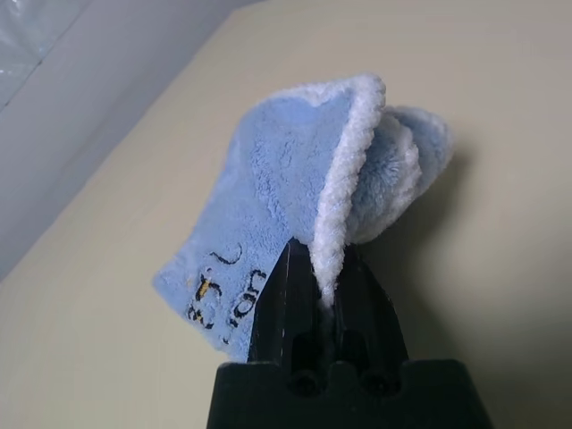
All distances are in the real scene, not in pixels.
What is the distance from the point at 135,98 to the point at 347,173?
2.590 ft

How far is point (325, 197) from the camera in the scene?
0.347 feet

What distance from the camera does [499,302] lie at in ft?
0.396

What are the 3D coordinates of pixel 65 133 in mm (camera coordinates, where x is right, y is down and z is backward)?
(-458, -173, -743)

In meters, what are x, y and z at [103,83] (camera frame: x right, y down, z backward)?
(-0.375, -0.277, -0.737)

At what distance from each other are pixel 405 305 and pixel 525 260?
4.7 centimetres

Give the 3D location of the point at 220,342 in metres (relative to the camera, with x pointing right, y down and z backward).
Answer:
(-0.026, 0.054, -0.149)

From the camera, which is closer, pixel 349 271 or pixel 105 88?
pixel 349 271

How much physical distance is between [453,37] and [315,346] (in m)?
0.225

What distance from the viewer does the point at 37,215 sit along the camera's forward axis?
77.9 cm

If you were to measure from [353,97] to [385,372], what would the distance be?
3.30 inches

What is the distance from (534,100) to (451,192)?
0.180 ft

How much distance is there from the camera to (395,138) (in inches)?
4.73

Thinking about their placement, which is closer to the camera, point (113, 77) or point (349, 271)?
point (349, 271)

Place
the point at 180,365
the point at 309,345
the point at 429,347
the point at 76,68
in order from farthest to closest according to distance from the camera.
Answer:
the point at 76,68 → the point at 180,365 → the point at 429,347 → the point at 309,345

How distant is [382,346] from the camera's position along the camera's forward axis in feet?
0.251

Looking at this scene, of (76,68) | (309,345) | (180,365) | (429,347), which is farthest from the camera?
(76,68)

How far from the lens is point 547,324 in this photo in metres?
0.109

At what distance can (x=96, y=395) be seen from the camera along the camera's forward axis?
262mm

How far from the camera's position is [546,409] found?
3.90 inches

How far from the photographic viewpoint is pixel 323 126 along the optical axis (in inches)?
5.00

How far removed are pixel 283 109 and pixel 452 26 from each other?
15.9 centimetres

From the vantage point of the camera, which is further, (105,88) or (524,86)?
(105,88)
